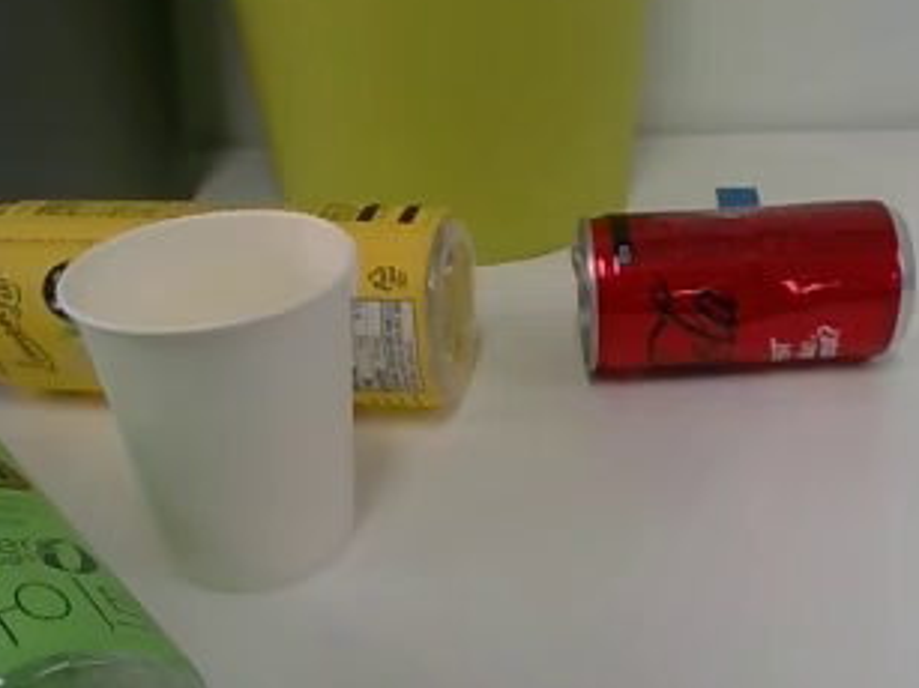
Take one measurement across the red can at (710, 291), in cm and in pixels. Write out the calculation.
Physical size ≈ 10.7 cm
Endpoints: (577, 301), (912, 278)
Size in pixels = √((912 - 577)² + (301 - 278)²) = 336 px
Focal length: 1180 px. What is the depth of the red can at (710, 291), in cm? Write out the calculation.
Distance from the camera = focal length × physical size / size in pixels = 1180 × 10.7 / 336 = 37.6 cm
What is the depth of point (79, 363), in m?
0.375
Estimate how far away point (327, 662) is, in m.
0.285
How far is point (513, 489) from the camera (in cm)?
34.6
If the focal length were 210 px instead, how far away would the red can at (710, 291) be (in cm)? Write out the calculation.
Distance from the camera = focal length × physical size / size in pixels = 210 × 10.7 / 336 = 6.7 cm
